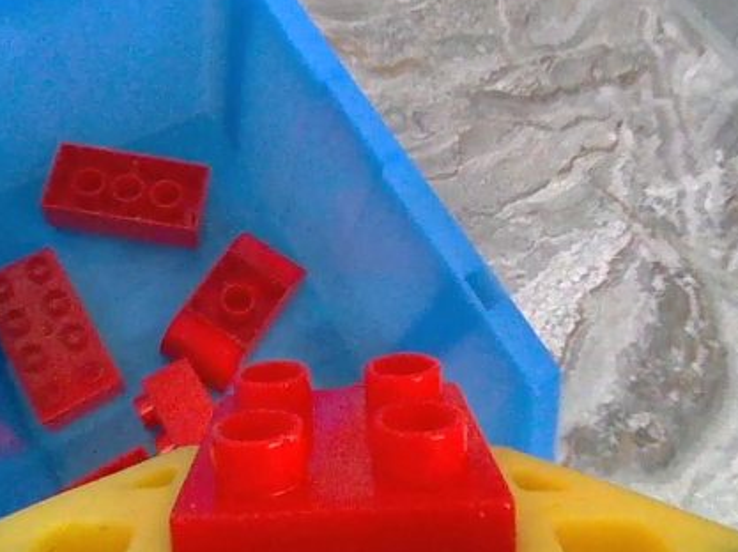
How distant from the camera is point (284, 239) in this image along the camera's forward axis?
12.25 inches

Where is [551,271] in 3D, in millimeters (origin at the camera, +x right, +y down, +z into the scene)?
(87, -2, 340)

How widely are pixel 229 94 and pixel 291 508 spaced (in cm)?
26.0

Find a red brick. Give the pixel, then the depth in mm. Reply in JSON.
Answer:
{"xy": [335, 483], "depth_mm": 67}

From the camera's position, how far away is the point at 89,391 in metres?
0.254

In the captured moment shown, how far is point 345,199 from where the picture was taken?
241mm

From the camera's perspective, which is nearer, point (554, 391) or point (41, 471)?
point (554, 391)

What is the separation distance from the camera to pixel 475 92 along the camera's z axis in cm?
37.3

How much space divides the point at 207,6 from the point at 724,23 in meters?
0.402

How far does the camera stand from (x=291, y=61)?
22.9 cm

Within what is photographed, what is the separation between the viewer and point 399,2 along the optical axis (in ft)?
1.274

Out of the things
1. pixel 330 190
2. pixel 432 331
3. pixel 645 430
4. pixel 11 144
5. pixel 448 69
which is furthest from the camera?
pixel 448 69

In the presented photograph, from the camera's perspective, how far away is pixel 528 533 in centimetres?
7.0

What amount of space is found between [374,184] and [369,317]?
69mm

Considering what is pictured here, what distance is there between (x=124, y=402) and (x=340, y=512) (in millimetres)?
233

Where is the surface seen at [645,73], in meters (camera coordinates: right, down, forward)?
(0.161, -0.118, 0.404)

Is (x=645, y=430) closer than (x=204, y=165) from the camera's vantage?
No

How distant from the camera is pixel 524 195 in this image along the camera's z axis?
1.161ft
